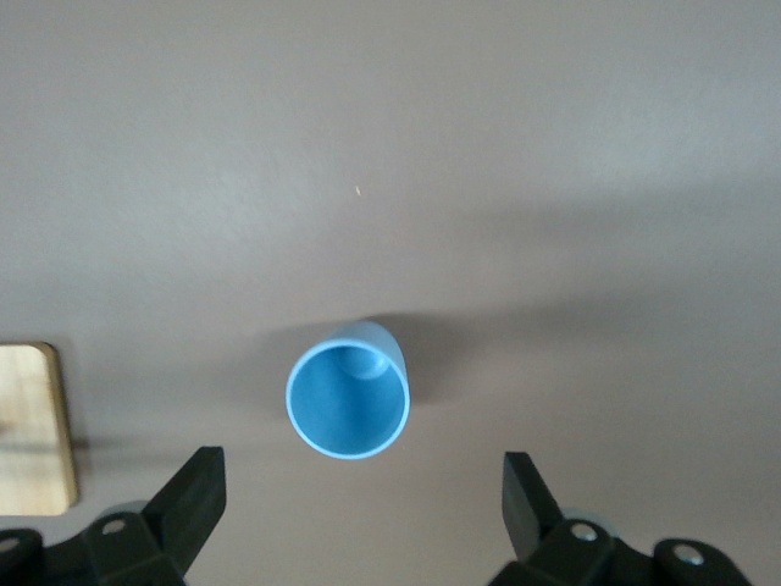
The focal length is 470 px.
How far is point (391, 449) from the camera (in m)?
0.417
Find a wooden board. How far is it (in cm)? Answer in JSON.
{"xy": [31, 427], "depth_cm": 41.3}
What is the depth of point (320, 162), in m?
0.373
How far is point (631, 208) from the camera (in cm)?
37.1
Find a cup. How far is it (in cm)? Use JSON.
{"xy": [348, 392], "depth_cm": 38.3}
